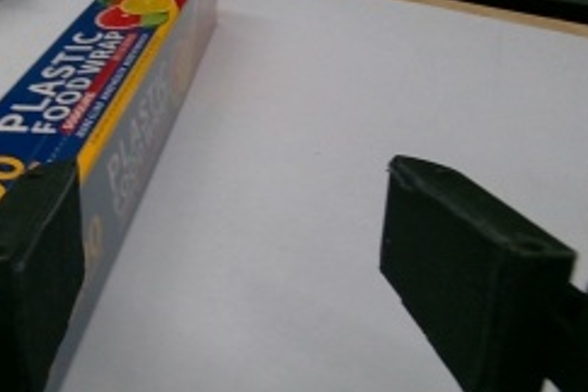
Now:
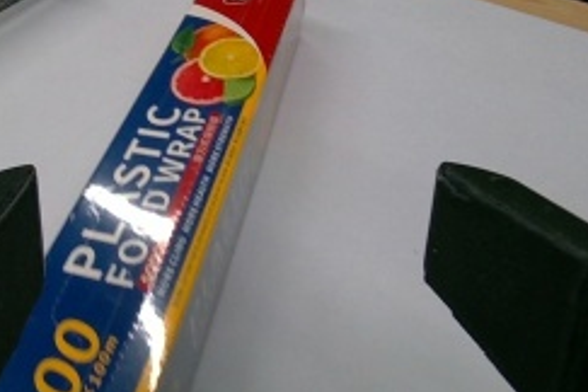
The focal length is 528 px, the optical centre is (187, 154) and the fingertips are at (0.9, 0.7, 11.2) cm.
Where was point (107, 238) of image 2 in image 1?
[33, 108]
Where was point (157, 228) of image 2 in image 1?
[78, 99]
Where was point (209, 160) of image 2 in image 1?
[126, 59]
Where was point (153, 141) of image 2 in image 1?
[78, 52]
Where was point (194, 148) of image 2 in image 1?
[113, 52]
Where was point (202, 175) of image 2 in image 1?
[119, 67]
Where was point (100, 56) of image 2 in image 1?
[37, 41]
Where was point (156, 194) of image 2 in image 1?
[79, 80]
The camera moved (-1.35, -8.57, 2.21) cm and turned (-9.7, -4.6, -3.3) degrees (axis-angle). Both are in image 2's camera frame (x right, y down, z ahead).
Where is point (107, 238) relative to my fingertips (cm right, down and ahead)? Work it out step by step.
In image 1: (33, 108)
Lens distortion: small
With the camera's turn undone = (33, 108) rotated by (9.7, 4.6, 3.3) degrees = (80, 10)
Shift in y = 10 - 238 = -228 px
Pixels from centre = 10 - 154 = -144 px
Depth = (focal length * move down - pixels from centre * move ahead) / shift = (528 * (-8.57) - (-144) * 2.21) / (-228) = (-4524.96 - (-318.24)) / (-228) = -4206.72 / (-228) = 18.5 cm
Right of the camera = (x - centre x) * depth / focal length = (107 - 187) * 18.5 / 528 = -2.8 cm
Down from the camera = (y - centre y) * depth / focal length = (238 - 154) * 18.5 / 528 = 2.9 cm
Offset = (right, down, depth) - fingertips = (-2.8, 2.9, 18.5) - (0.9, 0.7, 11.2) = (-3.7, 2.2, 7.3) cm
Between the fingers? no
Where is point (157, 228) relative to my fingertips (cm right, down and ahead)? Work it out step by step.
In image 1: (78, 99)
Lens distortion: small
With the camera's turn undone = (78, 99) rotated by (9.7, 4.6, 3.3) degrees = (125, 2)
Shift in y = 2 - 228 = -226 px
Pixels from centre = 2 - 154 = -152 px
Depth = (focal length * move down - pixels from centre * move ahead) / shift = (528 * (-8.57) - (-152) * 2.21) / (-226) = (-4524.96 - (-335.92)) / (-226) = -4189.04 / (-226) = 18.5 cm
Right of the camera = (x - centre x) * depth / focal length = (157 - 187) * 18.5 / 528 = -1.1 cm
Down from the camera = (y - centre y) * depth / focal length = (228 - 154) * 18.5 / 528 = 2.6 cm
Offset = (right, down, depth) - fingertips = (-1.1, 2.6, 18.5) - (0.9, 0.7, 11.2) = (-2.0, 1.9, 7.3) cm
Between the fingers? no
